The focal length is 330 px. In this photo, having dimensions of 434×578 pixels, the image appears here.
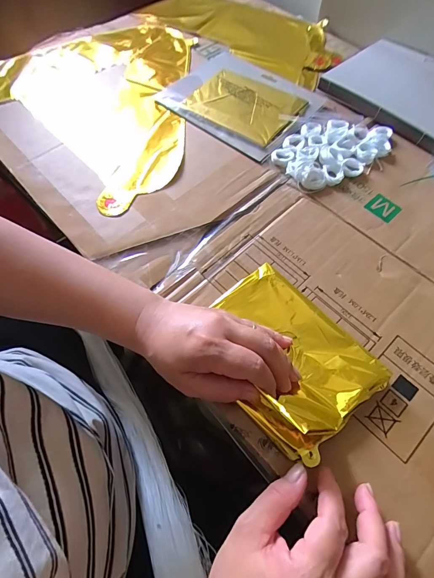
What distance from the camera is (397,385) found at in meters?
0.294

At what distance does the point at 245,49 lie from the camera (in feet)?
1.933

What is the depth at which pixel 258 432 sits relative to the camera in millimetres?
276

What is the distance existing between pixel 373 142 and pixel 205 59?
1.129 ft

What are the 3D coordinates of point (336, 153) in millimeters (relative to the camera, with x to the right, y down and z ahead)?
(154, -176, 425)

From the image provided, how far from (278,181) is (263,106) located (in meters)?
0.145

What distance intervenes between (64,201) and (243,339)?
0.284 metres

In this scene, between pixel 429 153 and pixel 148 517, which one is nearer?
pixel 148 517

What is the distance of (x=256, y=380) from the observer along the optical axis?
241mm

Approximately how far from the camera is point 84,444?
0.316 meters

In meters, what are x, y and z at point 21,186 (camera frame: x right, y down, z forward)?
(-0.244, -0.128, 0.410)

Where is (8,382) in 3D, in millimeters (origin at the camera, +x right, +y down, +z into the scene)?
(-172, 77, 271)

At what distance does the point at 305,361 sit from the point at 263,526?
13.2 centimetres

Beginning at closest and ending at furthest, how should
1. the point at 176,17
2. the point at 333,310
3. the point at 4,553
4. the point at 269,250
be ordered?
the point at 4,553 → the point at 333,310 → the point at 269,250 → the point at 176,17

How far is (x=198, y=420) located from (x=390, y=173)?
80.8cm

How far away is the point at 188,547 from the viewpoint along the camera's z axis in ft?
1.246

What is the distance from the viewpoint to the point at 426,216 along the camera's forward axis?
0.390 m

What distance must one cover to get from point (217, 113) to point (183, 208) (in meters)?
0.178

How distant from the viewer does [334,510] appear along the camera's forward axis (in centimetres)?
21.4

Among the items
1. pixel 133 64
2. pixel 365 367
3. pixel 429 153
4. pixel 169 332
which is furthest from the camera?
pixel 133 64

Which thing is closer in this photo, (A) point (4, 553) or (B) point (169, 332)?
(A) point (4, 553)

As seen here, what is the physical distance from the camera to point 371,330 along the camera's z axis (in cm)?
31.8

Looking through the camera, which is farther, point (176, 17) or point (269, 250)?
point (176, 17)
